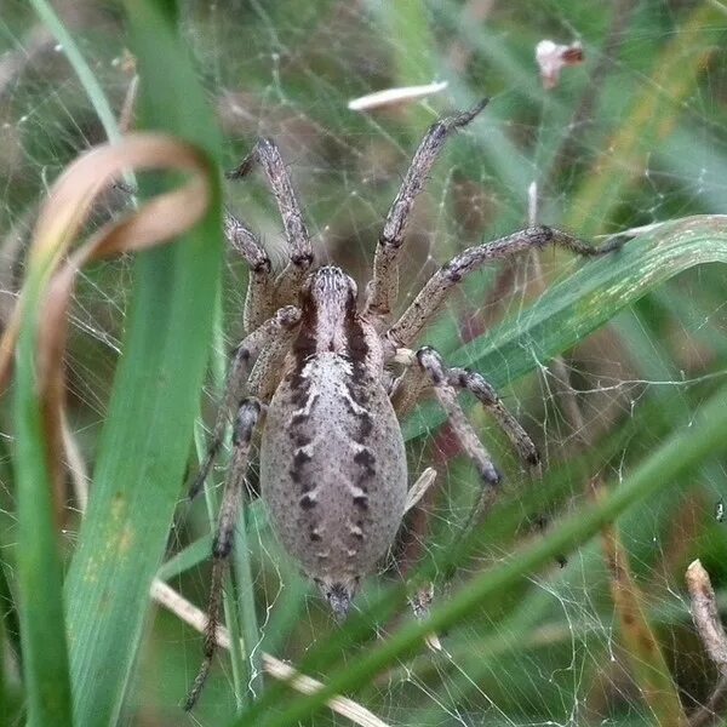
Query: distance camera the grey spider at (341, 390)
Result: ~5.7cm
